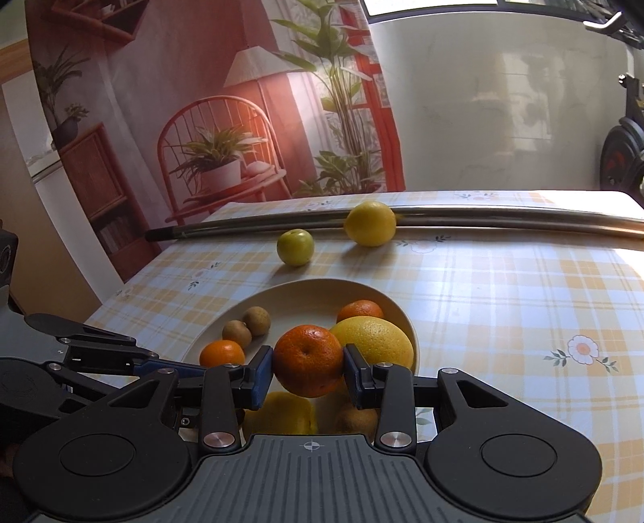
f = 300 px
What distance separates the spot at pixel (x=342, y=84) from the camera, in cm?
94.0 cm

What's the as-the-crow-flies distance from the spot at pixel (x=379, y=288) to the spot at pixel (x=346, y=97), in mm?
960 mm

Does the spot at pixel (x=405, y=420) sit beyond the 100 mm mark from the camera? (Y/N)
N

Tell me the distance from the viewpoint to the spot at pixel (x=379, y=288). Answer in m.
0.309 m

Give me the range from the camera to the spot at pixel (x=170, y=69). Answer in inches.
28.4 in

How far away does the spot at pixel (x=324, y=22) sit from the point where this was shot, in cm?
79.4 cm

